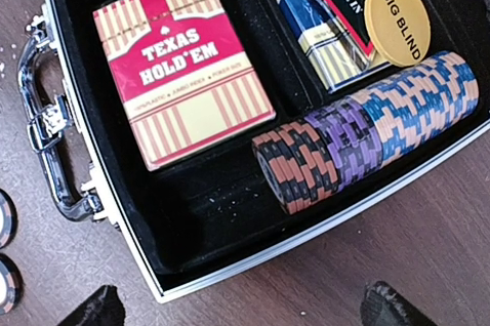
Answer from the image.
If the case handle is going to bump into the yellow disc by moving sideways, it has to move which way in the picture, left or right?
right
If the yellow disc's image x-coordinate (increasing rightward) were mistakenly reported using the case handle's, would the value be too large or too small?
too small
